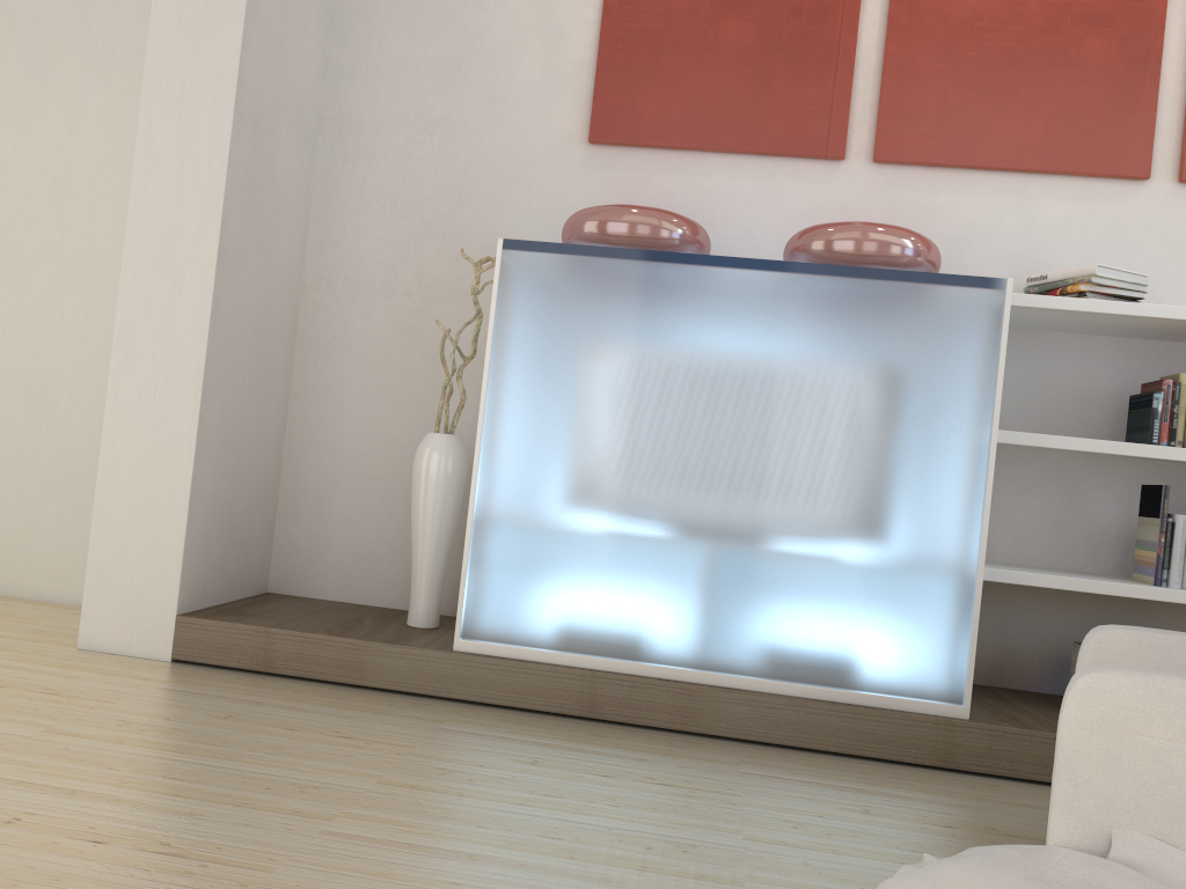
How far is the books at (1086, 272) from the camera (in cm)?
364.6
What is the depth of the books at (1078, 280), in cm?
364.5
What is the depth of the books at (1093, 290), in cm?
362.6
